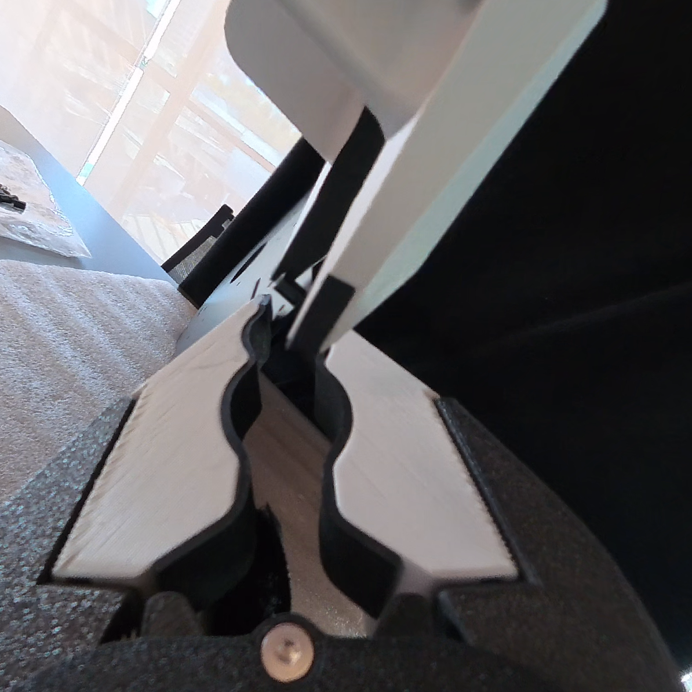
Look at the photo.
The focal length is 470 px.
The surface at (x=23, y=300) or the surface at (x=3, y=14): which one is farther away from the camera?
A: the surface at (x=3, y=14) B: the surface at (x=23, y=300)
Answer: A
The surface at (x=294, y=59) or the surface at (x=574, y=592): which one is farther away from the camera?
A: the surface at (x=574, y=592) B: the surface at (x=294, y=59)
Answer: B
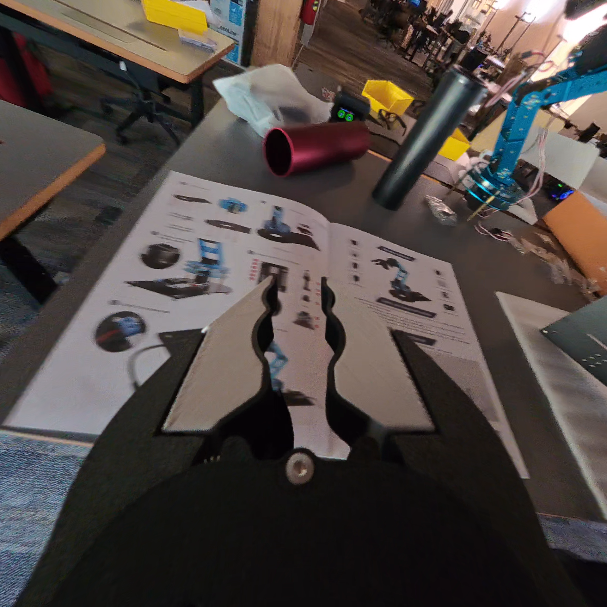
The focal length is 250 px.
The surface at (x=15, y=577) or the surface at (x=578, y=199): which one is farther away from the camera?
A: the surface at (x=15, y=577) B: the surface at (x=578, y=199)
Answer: A
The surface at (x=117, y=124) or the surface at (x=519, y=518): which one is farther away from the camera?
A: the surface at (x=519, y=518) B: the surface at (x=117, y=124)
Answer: B
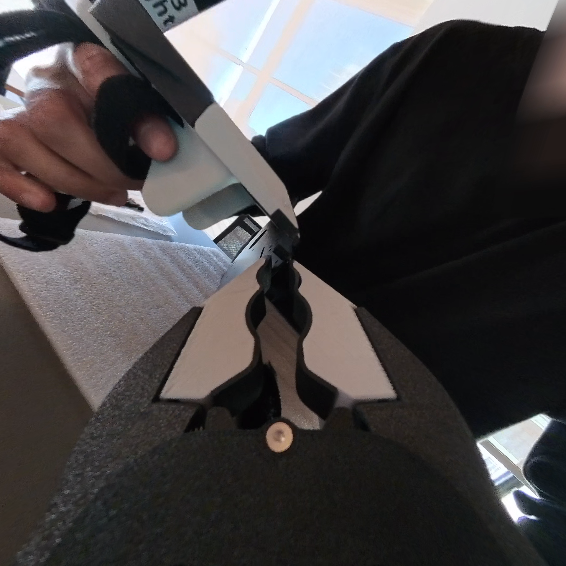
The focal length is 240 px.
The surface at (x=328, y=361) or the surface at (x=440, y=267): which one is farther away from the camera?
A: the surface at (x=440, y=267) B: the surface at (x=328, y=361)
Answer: A
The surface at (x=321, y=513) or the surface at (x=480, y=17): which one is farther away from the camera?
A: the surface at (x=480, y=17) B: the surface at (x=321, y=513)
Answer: A
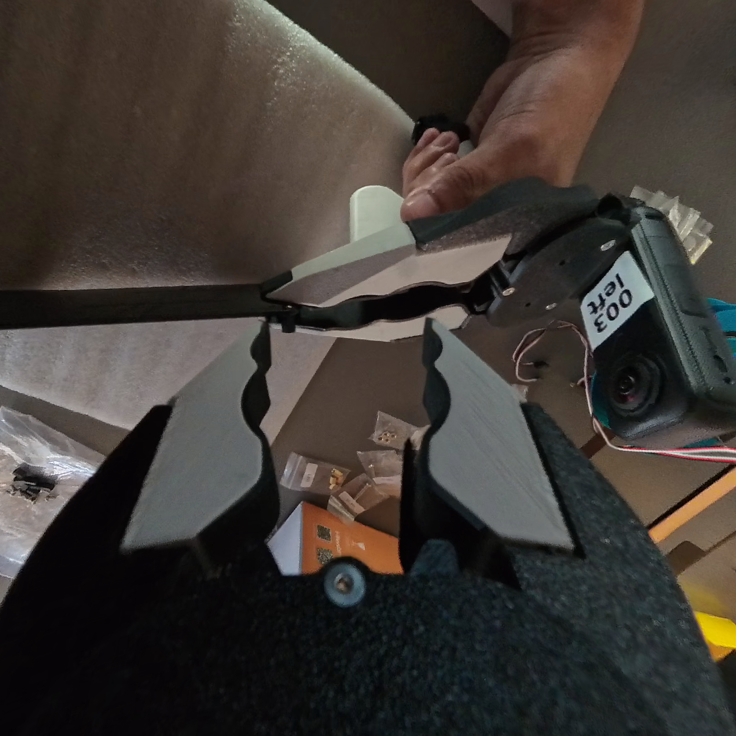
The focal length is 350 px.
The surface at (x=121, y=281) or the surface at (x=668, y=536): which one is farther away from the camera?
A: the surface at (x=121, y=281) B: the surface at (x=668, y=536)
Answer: B
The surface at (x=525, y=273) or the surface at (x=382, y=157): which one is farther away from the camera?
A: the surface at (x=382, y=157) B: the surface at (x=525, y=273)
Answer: A
